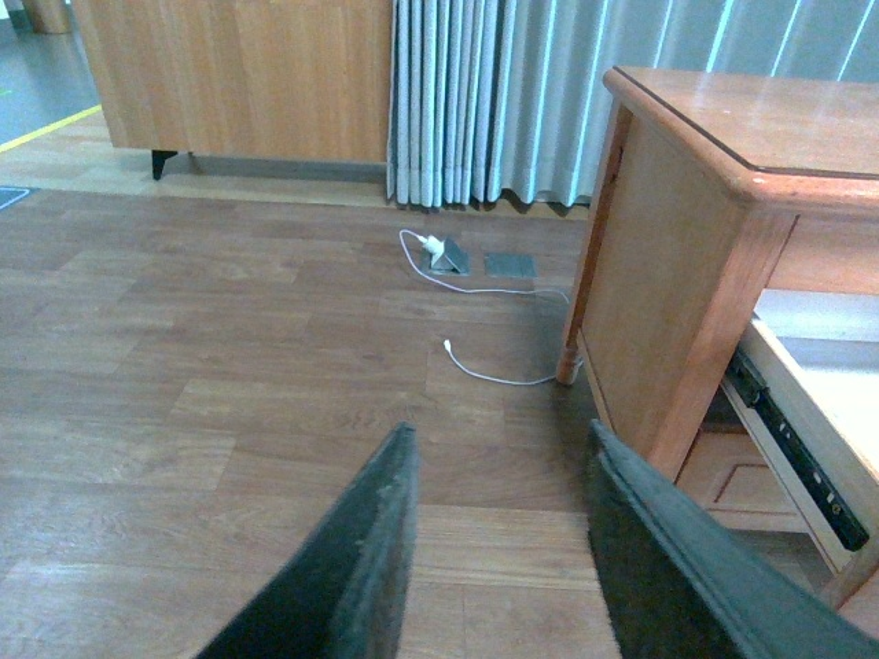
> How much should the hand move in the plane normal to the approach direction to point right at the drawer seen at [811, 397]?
Right 0.247 metres; down 0.153 metres.
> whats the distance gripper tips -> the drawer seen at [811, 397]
0.367 metres.
